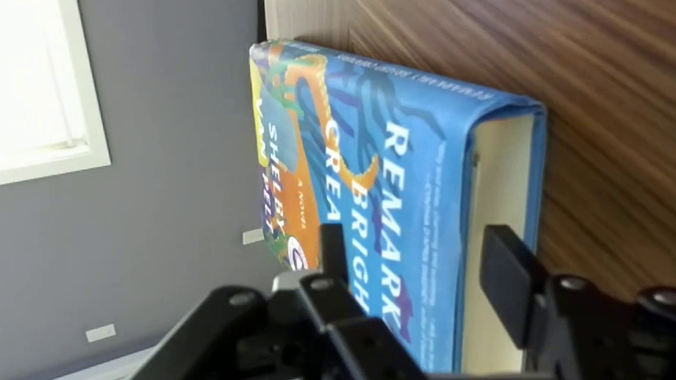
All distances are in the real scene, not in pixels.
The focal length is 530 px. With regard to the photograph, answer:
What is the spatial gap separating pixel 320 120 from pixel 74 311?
8.626 ft

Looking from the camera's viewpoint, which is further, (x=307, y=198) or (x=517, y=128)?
(x=307, y=198)

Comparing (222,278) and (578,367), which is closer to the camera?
(578,367)

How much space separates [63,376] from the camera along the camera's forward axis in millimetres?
2717

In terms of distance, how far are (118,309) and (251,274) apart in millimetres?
728

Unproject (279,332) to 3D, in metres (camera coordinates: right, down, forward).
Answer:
(-0.013, 0.032, 0.115)

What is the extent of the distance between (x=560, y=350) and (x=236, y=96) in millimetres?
2176

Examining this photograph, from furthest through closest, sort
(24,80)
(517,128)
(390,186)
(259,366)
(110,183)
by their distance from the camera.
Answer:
(110,183)
(24,80)
(390,186)
(517,128)
(259,366)

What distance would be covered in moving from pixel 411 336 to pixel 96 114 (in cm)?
195.9

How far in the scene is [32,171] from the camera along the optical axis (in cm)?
193.0

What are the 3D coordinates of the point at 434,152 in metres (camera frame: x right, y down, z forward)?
(0.032, -0.012, 0.178)

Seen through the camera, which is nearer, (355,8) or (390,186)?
(390,186)

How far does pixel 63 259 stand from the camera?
2267 millimetres

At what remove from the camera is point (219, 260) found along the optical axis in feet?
9.17

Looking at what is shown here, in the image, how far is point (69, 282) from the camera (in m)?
2.36

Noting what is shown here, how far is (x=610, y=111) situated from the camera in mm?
154

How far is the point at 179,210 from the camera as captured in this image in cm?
242.1

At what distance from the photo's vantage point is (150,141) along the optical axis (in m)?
2.12

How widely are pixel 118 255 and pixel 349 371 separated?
8.384 ft

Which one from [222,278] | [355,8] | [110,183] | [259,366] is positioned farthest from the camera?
[222,278]

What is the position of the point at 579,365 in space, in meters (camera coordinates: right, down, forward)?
(0.041, 0.030, 0.090)

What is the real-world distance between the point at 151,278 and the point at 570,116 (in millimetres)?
2688

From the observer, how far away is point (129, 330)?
2773 millimetres
